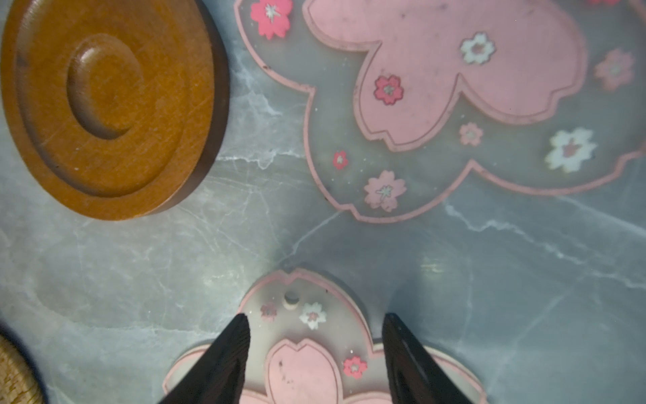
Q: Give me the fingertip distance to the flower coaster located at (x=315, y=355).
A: 2.2 centimeters.
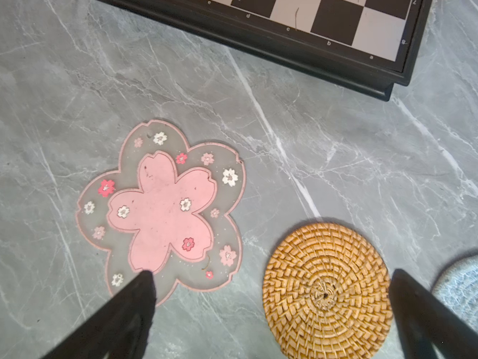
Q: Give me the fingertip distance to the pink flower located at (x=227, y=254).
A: 12.8 centimeters.
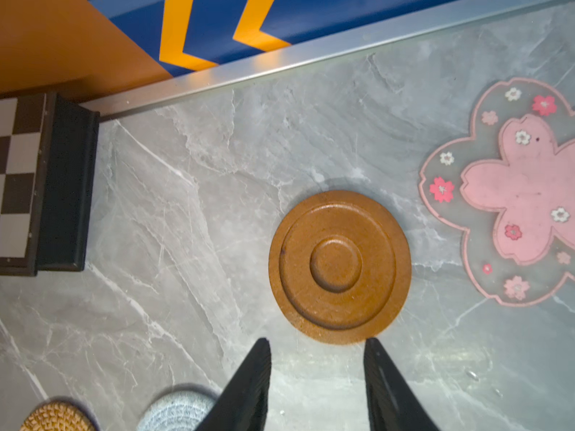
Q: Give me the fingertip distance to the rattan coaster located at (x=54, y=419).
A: 31.0 centimeters.
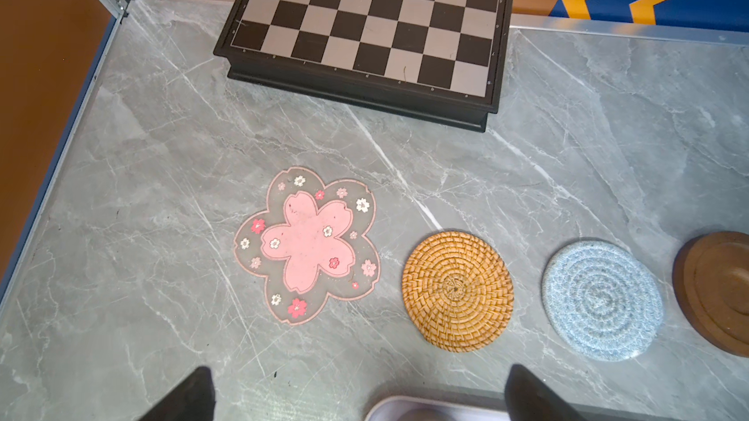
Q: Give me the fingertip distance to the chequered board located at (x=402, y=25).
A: 35.2 centimeters.
